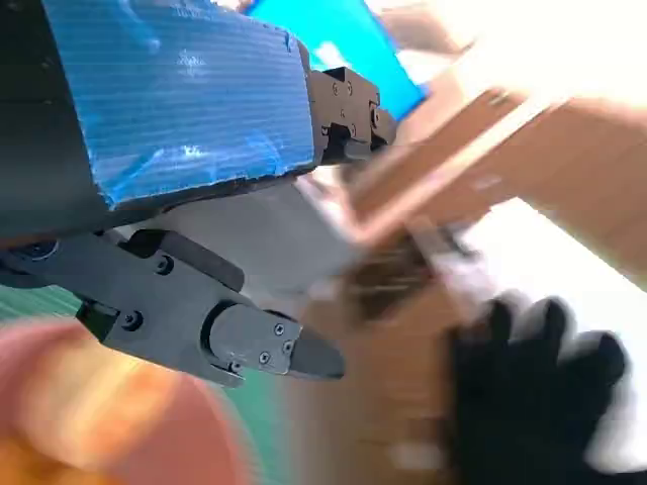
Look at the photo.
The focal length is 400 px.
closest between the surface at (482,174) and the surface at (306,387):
the surface at (306,387)
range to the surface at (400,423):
2.12 m
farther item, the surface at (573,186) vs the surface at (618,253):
the surface at (573,186)
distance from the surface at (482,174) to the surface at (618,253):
1.38 m
